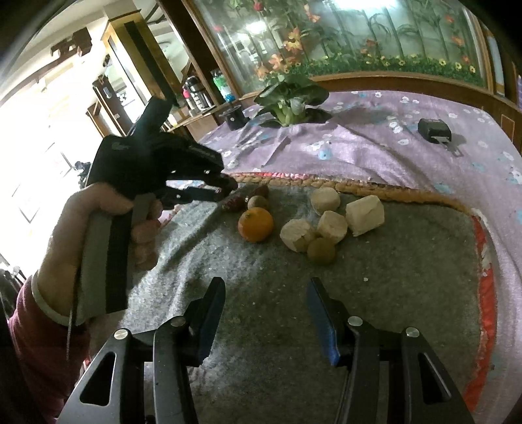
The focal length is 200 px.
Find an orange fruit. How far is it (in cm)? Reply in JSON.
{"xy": [256, 222], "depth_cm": 18.1}
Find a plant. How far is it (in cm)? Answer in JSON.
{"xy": [287, 98], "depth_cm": 32.9}
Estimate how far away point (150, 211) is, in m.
0.152
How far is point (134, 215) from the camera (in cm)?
13.6
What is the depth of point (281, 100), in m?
0.342
